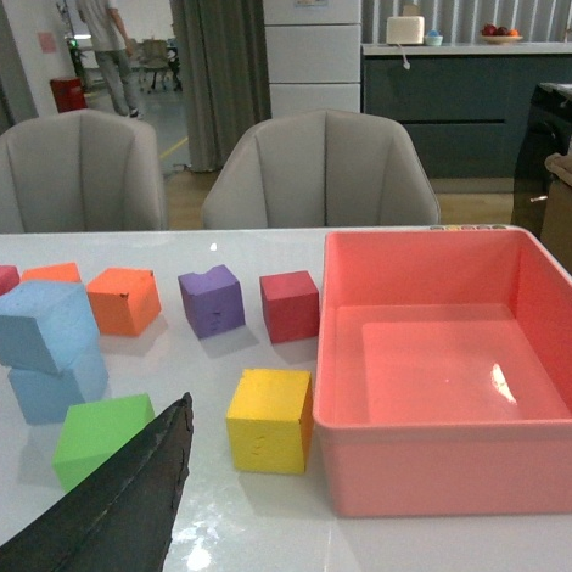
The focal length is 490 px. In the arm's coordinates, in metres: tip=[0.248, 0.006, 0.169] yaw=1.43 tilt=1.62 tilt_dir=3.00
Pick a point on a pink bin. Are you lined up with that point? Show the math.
Pink bin: pixel (469, 455)
Spot straight below the gripper: below the image
Offset right in the image: about 0.076 m
Offset up in the image: about 0.159 m
Image right, in the arm's axes = (cos(yaw), sin(yaw)) = (cos(1.43), sin(1.43)) = (0.140, 0.990)
Image up, in the arm's axes = (-sin(yaw), cos(yaw)) = (-0.990, 0.140)
Move = offset right * image right + offset up * image up = 0.076 * (0.140, 0.990) + 0.159 * (-0.990, 0.140) = (-0.147, 0.098) m
Goal = tip + move = (0.248, 0.006) + (-0.147, 0.098) = (0.101, 0.104) m
Length of the move = sqrt((-0.147)^2 + 0.098^2) = 0.177 m
Lined up (within 0.02 m)? 0.177 >= 0.02, so no
